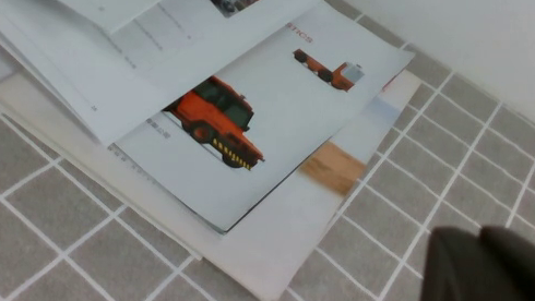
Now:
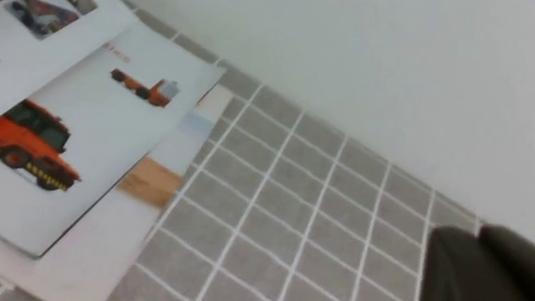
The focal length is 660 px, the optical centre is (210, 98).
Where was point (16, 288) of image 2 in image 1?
[204, 259]
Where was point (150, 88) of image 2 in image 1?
[332, 71]
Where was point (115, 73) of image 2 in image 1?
[297, 54]
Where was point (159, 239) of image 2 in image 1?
[342, 227]
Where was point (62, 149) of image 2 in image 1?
[246, 128]
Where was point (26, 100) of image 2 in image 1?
[213, 77]
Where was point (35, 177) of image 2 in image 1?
[220, 153]
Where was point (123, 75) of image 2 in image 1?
[306, 56]
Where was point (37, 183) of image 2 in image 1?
[222, 160]
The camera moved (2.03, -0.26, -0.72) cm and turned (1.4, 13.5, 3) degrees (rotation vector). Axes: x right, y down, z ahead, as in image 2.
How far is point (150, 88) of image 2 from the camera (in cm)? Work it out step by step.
Match in image 1: (332, 71)
Lens distortion: small
With the camera's turn undone = (332, 71) rotated by (-1.4, -13.5, -3) degrees = (174, 85)
Parallax in x = 174 - 150 = 24 px
Pixels from centre = 174 - 210 = -36 px
Depth = (focal length * move right - pixels from centre * move ahead) / parallax = (660 * 2.03 - (-36) * (-0.72)) / 24 = (1339.8 - 25.92) / 24 = 1313.88 / 24 = 54.7 cm
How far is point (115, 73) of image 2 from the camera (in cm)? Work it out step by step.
Match in image 1: (297, 54)
Lens distortion: small
With the camera's turn undone = (297, 54) rotated by (-1.4, -13.5, -3) degrees = (139, 70)
Parallax in x = 139 - 115 = 24 px
Pixels from centre = 139 - 210 = -71 px
Depth = (focal length * move right - pixels from centre * move ahead) / parallax = (660 * 2.03 - (-71) * (-0.72)) / 24 = (1339.8 - 51.12) / 24 = 1288.68 / 24 = 53.7 cm
